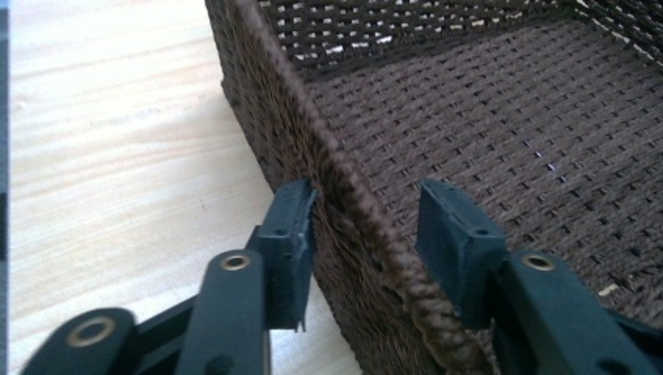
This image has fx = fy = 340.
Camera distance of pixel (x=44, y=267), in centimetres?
18.7

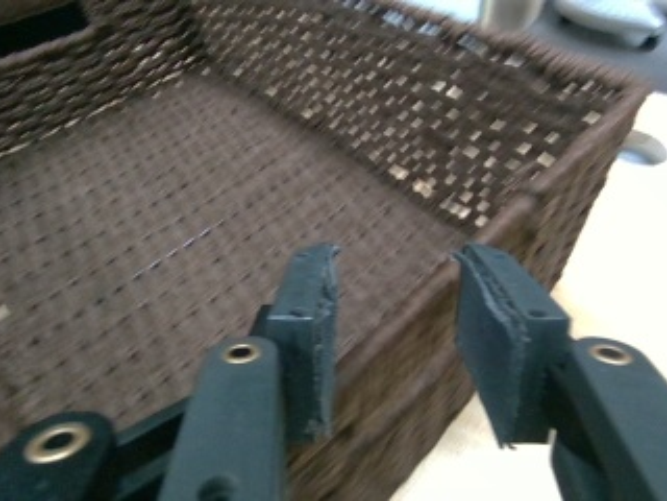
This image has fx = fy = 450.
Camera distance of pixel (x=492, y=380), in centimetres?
8.0

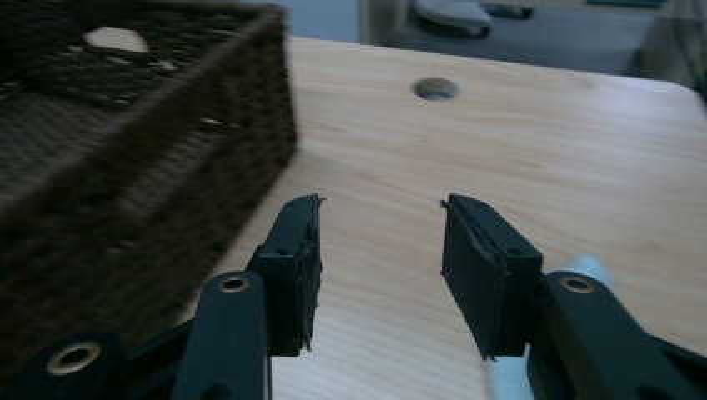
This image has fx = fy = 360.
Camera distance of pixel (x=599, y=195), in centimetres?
27.7

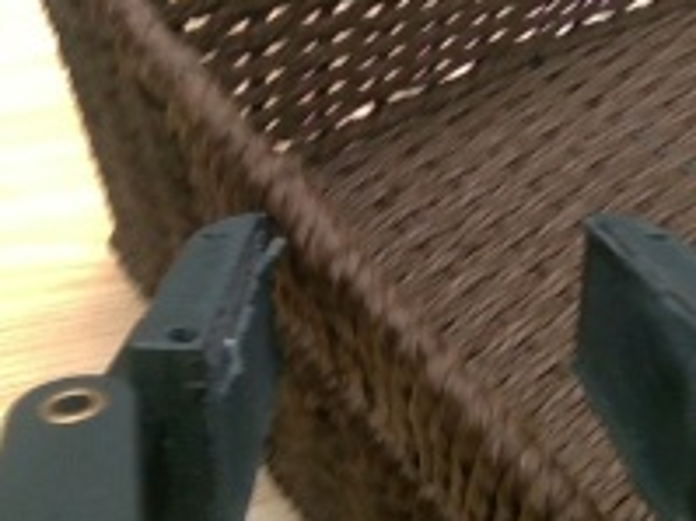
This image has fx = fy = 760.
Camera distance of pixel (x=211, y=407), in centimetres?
7.3

